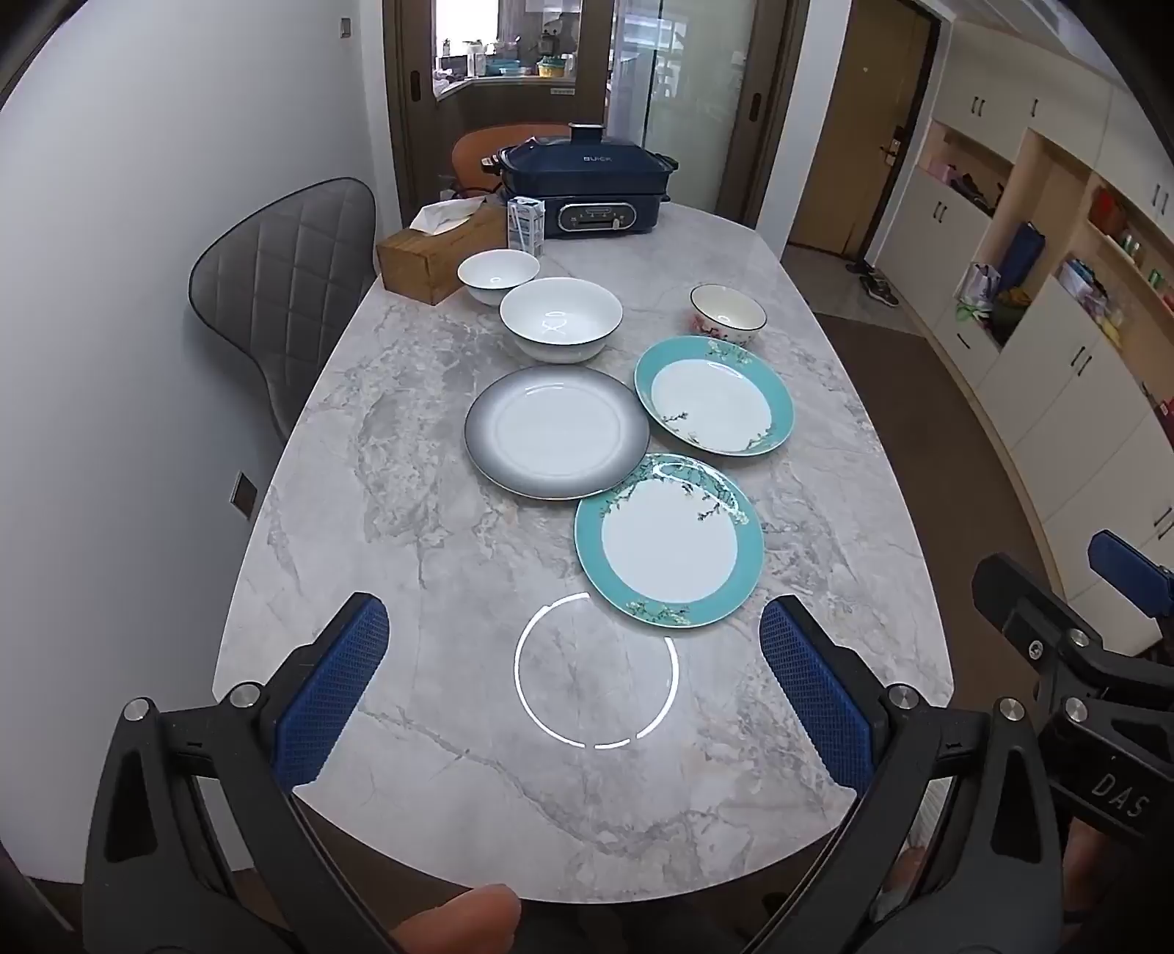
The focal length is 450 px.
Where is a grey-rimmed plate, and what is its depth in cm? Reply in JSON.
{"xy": [548, 432], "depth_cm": 50.2}
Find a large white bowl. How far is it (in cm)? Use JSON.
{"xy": [560, 319], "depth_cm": 62.8}
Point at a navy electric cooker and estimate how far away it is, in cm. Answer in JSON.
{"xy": [596, 183], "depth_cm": 71.0}
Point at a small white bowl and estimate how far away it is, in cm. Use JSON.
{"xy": [731, 316], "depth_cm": 60.3}
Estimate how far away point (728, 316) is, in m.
0.604
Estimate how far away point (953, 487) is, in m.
1.477
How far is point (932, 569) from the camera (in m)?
1.245
